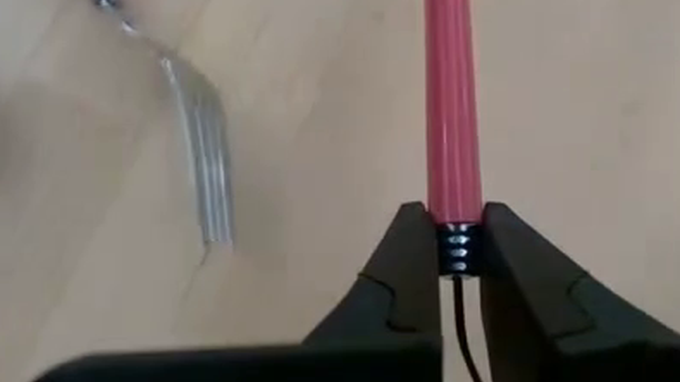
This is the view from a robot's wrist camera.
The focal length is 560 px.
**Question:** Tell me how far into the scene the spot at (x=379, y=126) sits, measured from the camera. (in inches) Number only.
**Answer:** 7.8

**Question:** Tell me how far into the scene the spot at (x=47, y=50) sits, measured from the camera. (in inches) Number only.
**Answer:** 7.9

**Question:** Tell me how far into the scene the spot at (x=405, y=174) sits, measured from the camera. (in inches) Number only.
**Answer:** 7.7

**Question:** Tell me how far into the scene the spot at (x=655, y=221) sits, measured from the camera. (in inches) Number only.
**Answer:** 7.6

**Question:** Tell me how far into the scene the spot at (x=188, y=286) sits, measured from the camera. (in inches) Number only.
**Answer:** 7.5

